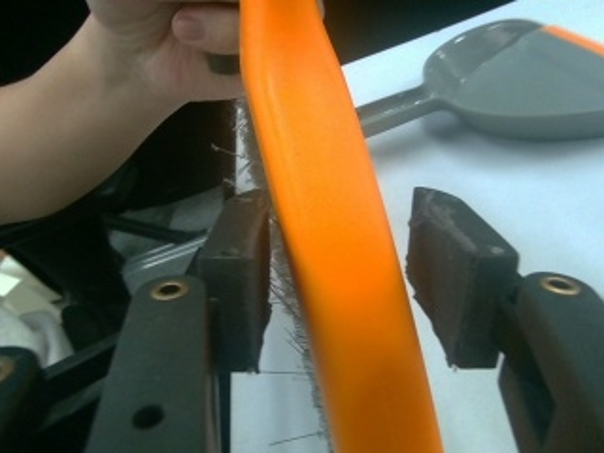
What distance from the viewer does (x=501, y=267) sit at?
7.2 cm

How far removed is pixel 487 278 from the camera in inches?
2.86

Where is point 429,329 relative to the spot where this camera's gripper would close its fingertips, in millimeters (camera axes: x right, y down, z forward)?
(54, 44, 94)

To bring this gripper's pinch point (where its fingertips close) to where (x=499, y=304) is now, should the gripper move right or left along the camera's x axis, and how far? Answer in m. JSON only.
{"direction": "right", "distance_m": 0.025}

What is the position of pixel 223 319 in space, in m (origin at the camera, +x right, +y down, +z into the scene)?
(-0.014, 0.017, 0.075)

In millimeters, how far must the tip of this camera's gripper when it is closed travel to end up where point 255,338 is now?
42

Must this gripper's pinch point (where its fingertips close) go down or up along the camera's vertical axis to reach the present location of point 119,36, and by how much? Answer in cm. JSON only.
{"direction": "up", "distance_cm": 9.4}

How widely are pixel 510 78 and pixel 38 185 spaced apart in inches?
14.98

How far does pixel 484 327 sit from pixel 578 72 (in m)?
0.324

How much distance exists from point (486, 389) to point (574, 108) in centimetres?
21.8

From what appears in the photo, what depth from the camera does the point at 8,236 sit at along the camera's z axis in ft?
1.229

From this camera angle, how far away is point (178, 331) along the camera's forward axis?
0.062m

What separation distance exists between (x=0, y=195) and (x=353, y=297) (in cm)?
32.4

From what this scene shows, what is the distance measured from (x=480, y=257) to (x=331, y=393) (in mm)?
40

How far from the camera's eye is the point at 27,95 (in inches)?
10.05

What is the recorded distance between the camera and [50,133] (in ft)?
0.862

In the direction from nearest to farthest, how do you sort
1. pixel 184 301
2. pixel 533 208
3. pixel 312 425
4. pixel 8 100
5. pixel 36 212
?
pixel 184 301
pixel 312 425
pixel 533 208
pixel 8 100
pixel 36 212

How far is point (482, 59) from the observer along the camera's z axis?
36.8cm

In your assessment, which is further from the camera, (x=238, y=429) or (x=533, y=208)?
(x=533, y=208)

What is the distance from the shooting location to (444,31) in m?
0.452

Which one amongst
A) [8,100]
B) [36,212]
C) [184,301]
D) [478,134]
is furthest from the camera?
[36,212]

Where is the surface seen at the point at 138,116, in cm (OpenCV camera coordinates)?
(-9.7, -6.6, 24.4)

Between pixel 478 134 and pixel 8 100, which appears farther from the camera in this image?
pixel 478 134

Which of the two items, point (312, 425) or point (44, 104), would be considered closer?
point (312, 425)

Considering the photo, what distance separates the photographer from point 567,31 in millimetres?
353

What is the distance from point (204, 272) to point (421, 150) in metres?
0.274

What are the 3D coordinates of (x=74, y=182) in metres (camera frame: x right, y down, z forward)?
(-0.168, -0.033, 0.304)
